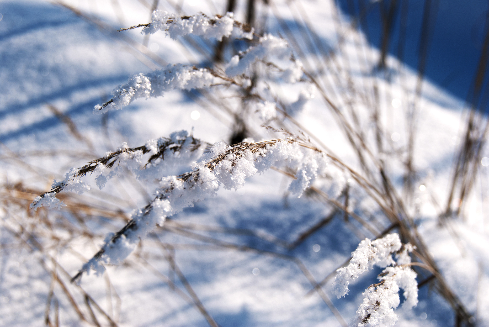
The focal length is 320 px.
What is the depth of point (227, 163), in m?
0.190
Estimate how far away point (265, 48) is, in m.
0.249
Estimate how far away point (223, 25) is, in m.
0.229
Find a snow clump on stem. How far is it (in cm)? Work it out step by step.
Location: (208, 185)
Opposite edges: (73, 279), (305, 144)
Span in pixels = √((305 - 73)² + (279 - 144)²) = 268 px
Physical span ≈ 16.0 cm
Distance = focal length × physical span / span in pixels = 320 × 16.0 / 268 = 19.1 cm
